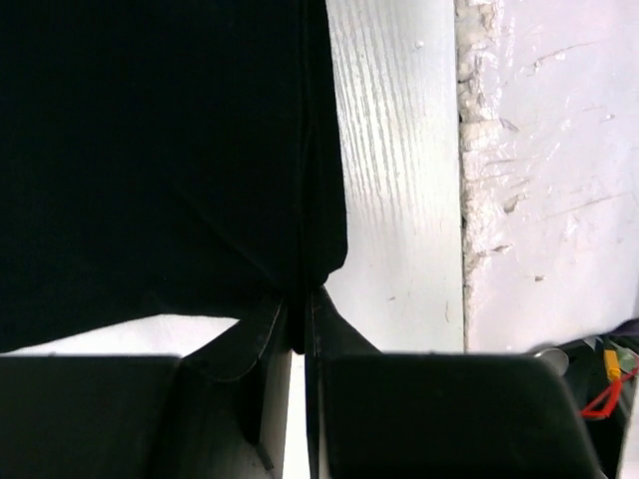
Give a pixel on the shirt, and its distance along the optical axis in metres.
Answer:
[150,150], 0.162 metres

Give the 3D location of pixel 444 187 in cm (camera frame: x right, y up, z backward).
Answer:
(6.5, 3.0, -19.6)

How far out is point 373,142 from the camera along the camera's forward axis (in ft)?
0.597

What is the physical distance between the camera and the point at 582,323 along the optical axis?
0.245 meters

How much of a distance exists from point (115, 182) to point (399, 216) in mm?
133

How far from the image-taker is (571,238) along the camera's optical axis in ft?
0.715

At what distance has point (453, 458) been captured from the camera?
0.093ft

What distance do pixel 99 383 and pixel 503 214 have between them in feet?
0.696

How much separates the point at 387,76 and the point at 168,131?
3.82 inches

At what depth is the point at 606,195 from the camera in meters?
0.211

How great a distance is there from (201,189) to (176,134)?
0.080 ft

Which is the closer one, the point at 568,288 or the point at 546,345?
the point at 568,288

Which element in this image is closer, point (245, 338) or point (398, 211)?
point (245, 338)

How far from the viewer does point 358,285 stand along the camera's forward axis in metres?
0.212

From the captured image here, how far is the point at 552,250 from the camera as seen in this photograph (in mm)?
220

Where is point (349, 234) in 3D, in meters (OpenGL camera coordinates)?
(0.018, 0.006, -0.199)

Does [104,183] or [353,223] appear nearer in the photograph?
[104,183]

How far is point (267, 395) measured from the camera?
9.0cm
